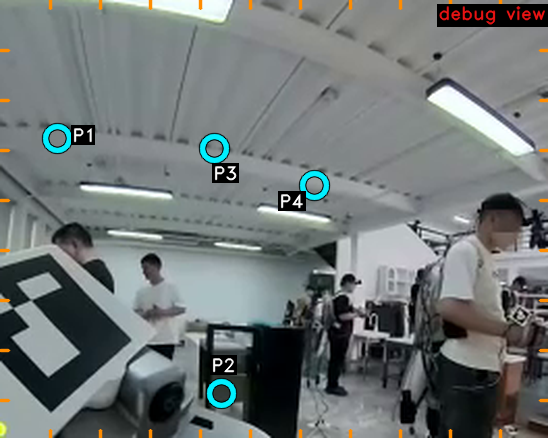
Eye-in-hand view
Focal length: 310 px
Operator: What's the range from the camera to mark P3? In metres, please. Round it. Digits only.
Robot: 3.6
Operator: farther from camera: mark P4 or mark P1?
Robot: mark P4
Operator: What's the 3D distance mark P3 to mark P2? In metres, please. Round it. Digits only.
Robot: 2.6
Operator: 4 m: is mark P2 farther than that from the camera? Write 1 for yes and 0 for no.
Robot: 0
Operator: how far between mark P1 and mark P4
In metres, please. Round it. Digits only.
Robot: 3.0
